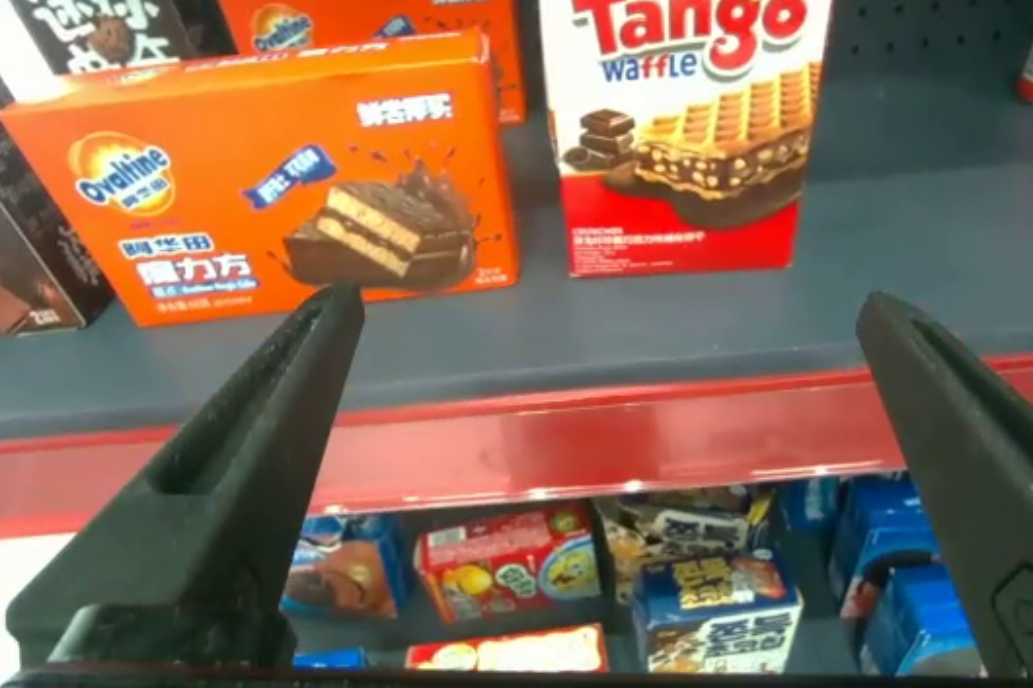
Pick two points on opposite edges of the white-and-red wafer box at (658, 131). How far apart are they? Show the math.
Physical size ≈ 10.0 cm
Opposite edges: (550, 131), (813, 131)
Size in pixels = 813 - 550 = 263 px
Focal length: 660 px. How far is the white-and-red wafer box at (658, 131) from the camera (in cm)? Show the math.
Depth = focal length * physical size / size in pixels = 660 * 10.0 / 263 = 25.1 cm
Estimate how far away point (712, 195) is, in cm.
26.3
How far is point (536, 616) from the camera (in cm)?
58.6
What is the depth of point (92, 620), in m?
0.064
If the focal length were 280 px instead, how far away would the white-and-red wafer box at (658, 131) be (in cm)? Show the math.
Depth = focal length * physical size / size in pixels = 280 * 10.0 / 263 = 10.6 cm
